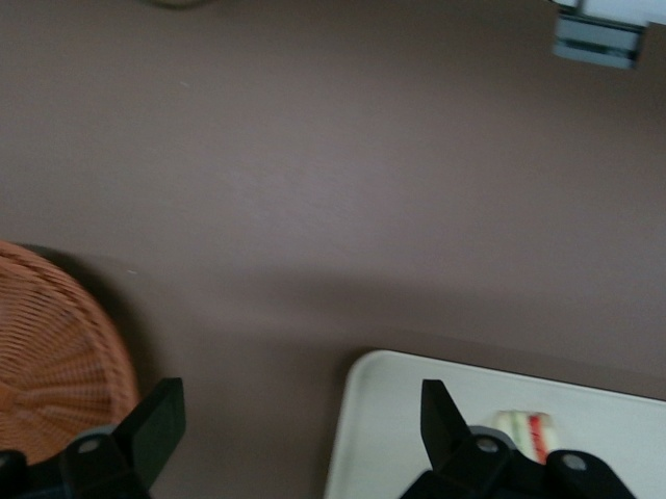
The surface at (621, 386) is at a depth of 378 millimeters.
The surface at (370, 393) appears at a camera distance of 380 millimeters.
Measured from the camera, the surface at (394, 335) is 379 millimeters away.
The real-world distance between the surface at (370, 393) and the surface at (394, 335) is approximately 60 millimeters.
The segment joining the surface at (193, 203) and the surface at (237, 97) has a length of 106 millimeters.
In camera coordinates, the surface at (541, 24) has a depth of 361 millimeters.
